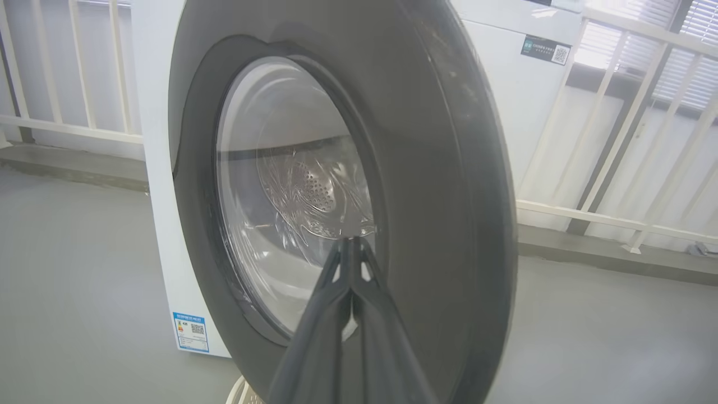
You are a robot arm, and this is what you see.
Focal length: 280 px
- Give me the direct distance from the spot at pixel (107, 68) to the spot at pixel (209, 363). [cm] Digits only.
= 121.6
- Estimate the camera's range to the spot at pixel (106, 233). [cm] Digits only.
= 94.0
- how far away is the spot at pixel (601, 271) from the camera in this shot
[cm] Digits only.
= 117.9
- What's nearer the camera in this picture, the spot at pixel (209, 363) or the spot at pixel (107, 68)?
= spot at pixel (209, 363)
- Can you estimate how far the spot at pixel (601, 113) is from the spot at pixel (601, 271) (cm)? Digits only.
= 68.0
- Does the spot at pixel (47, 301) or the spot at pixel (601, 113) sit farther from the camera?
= spot at pixel (601, 113)
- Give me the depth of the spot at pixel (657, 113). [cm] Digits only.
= 105.5
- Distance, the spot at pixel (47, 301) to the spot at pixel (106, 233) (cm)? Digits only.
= 34.0
